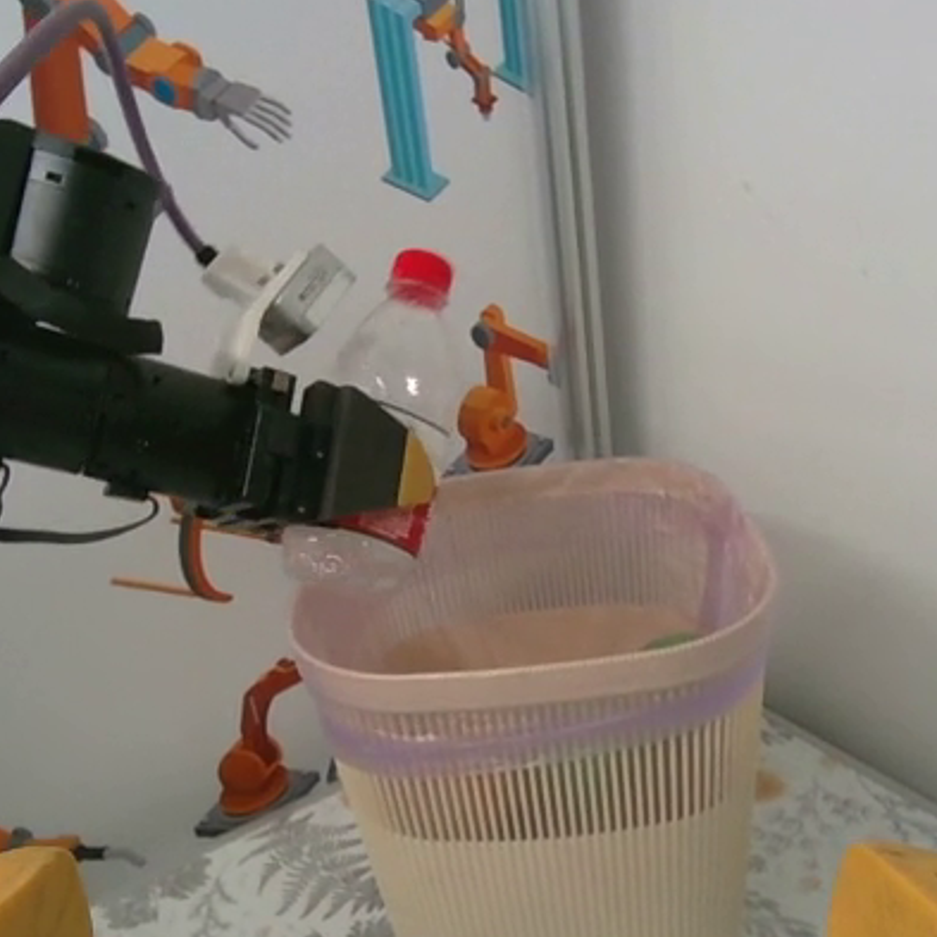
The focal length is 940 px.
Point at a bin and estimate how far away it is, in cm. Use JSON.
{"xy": [547, 914], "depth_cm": 47.7}
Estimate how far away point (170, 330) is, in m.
0.714
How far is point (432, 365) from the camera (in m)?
0.461
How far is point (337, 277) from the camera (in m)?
0.437
